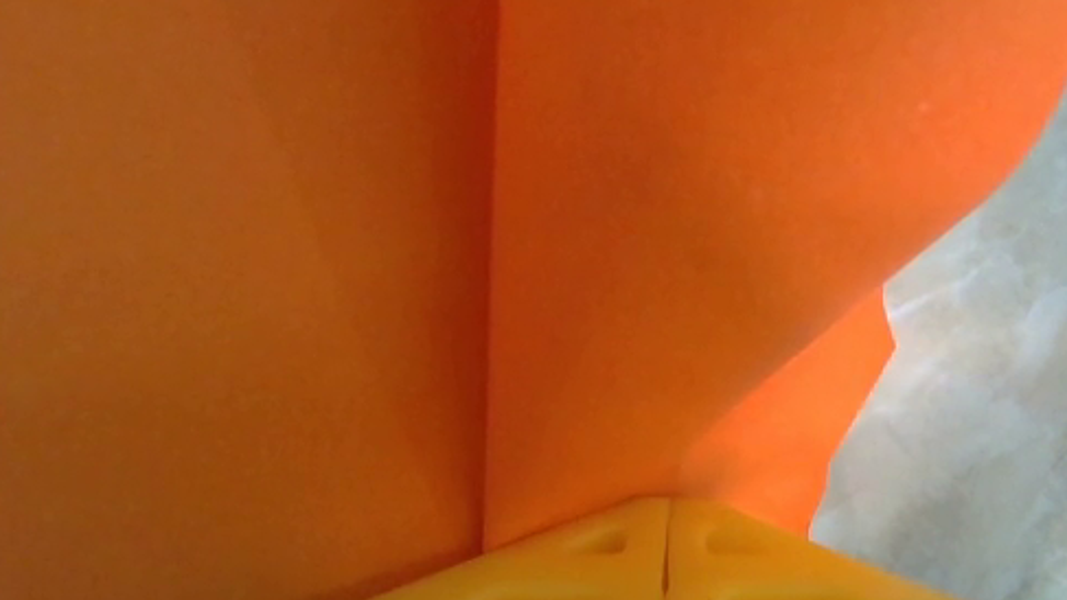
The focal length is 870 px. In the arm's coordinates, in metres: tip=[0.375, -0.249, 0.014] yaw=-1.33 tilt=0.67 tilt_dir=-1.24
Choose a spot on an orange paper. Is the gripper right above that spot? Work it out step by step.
Orange paper: at (739, 86)
Going straight down, the gripper lands at: (659, 532)
Gap right in the image ≈ 0.009 m
Gap up in the image ≈ 0.048 m
Image right, in the arm's axes = (cos(yaw), sin(yaw)) = (cos(-1.33), sin(-1.33)) = (0.238, -0.971)
Image up, in the arm's axes = (-sin(yaw), cos(yaw)) = (0.971, 0.238)
Move = gap right × image right + gap up × image up = 0.009 × (0.238, -0.971) + 0.048 × (0.971, 0.238) = (0.049, 0.003) m
Goal = tip + move = (0.375, -0.249) + (0.049, 0.003) = (0.424, -0.246) m
Distance to move = √(0.049² + 0.003²) = 0.049 m
Lined up (within 0.02 m)? 0.049 ≥ 0.02, so no
